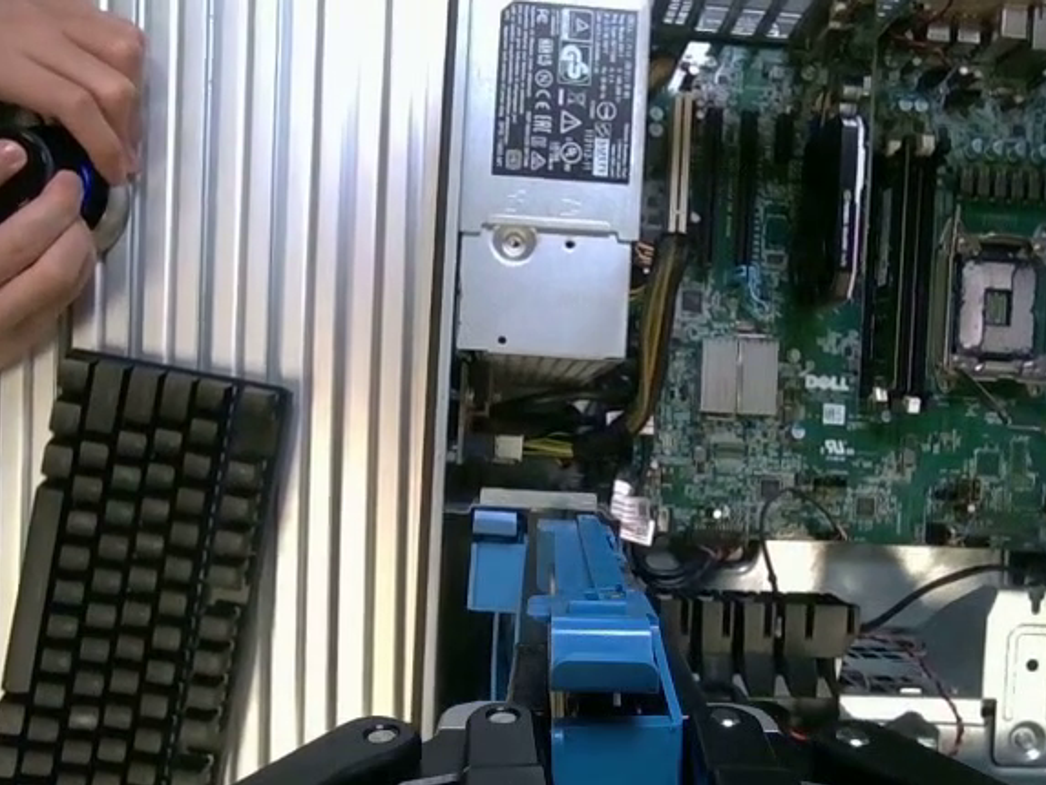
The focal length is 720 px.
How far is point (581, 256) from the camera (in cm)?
26.5
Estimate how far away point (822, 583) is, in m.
0.435
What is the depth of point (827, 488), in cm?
41.9
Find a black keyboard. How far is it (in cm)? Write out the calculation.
Location: (152, 502)
Edge pixels: (18, 605), (236, 647)
Size in pixels = √((236 − 18)² + (647 − 605)²) = 222 px
True size ≈ 11.9 cm
Depth = focal length × true size ÷ size in pixels = 720 × 11.9 ÷ 222 = 38.6 cm
